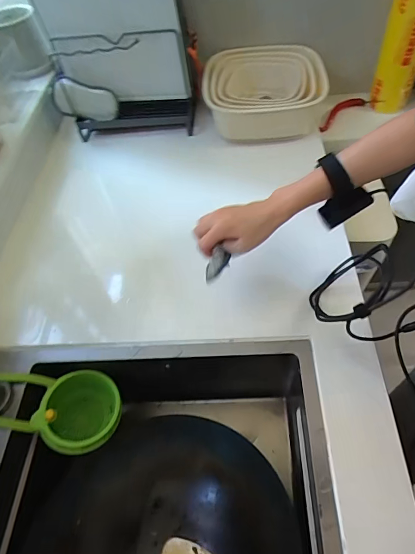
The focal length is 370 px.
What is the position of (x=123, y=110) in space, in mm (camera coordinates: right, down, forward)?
(-182, -365, 791)

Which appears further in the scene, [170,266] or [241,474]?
[170,266]

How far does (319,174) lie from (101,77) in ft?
1.847

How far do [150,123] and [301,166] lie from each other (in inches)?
13.45

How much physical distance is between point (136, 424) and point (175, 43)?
2.267 ft

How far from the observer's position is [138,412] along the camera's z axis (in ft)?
2.276

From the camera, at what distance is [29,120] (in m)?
0.760

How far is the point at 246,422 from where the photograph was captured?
668 millimetres

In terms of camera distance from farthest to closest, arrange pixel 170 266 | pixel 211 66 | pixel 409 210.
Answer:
pixel 170 266
pixel 211 66
pixel 409 210

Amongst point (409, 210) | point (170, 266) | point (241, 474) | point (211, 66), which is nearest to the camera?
point (409, 210)

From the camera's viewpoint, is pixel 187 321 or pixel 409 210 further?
pixel 187 321

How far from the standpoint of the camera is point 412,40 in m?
0.661

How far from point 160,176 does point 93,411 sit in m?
0.493

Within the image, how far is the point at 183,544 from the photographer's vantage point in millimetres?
496

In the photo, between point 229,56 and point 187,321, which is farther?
point 187,321

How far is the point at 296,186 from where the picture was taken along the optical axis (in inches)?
17.76

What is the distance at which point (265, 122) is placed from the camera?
0.692 m

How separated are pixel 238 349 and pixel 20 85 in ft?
2.476

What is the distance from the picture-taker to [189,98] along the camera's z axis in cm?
77.8

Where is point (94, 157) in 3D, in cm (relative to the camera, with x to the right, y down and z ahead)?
(-25.1, -26.8, 81.7)

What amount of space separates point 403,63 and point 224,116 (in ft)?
1.270

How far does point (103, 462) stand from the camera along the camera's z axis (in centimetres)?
56.8

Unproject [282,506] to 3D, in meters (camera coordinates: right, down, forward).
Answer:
(0.105, 0.316, 0.535)
